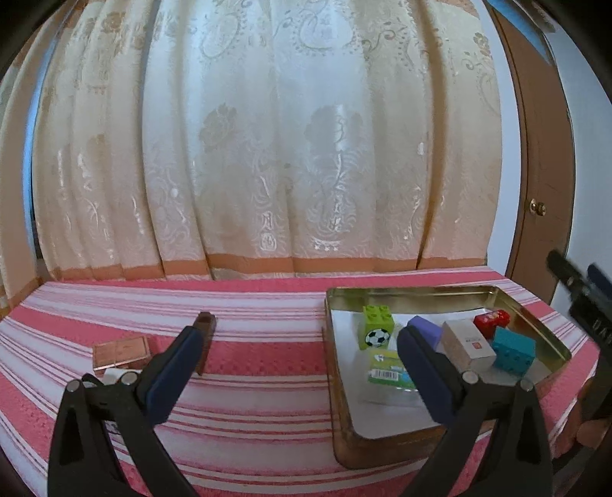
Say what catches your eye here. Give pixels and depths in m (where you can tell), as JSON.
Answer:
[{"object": "cream curtain", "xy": [268, 153], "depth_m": 0.327}, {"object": "brown door", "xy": [543, 172]}, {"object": "green packet", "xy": [388, 371], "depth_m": 0.173}, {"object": "football", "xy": [377, 327], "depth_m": 0.225}, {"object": "gold metal tin", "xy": [421, 292], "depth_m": 0.285}, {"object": "teal brick", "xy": [512, 350]}]

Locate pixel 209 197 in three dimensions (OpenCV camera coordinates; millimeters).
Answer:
(-155, -110, 375)

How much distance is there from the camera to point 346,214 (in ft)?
1.287

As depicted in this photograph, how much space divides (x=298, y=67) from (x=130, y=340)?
1.534ft

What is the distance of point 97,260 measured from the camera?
0.352 meters

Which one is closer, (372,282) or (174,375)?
(174,375)

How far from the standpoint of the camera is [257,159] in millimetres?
329

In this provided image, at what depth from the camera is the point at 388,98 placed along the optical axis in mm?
333

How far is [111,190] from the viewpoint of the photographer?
0.298 metres

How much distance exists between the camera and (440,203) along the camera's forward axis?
1.292ft

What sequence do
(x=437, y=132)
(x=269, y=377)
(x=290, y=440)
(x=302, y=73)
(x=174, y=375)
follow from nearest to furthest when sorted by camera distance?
(x=174, y=375) < (x=290, y=440) < (x=269, y=377) < (x=302, y=73) < (x=437, y=132)

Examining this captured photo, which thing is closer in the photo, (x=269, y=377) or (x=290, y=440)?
(x=290, y=440)

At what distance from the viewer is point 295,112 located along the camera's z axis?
0.327m

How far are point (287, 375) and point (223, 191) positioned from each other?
11.77 inches

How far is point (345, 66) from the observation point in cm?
28.1

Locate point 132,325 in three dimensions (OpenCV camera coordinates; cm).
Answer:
(-23.1, 8.9, 25.6)

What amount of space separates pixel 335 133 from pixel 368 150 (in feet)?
0.207

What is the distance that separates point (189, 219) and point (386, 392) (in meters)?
0.364
